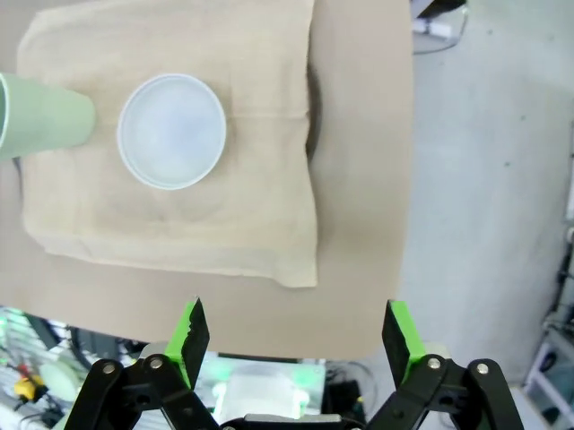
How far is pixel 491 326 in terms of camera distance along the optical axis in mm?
1379

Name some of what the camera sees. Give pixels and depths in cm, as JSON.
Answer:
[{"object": "mat", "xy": [225, 225], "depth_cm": 34.9}]

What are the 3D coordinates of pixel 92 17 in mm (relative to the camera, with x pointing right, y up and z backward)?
(-244, 252, -292)

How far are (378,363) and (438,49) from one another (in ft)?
4.711

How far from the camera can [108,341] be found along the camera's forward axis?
57.5cm

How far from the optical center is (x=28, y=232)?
35.4cm

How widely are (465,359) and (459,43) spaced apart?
1.525 metres

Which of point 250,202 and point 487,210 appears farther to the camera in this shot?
point 487,210

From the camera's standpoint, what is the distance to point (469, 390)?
0.318 feet

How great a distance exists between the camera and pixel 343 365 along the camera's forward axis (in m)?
1.431

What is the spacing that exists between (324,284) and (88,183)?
12.59 inches

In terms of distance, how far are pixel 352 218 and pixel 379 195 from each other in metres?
0.040

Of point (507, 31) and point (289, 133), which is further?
point (507, 31)

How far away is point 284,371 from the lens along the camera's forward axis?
56.4 cm

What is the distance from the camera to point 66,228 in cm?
35.3

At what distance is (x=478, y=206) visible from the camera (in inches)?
49.40

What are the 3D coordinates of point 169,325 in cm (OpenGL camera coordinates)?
(-16.5, -14.0, -40.4)

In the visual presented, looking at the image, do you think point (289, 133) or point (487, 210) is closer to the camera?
point (289, 133)
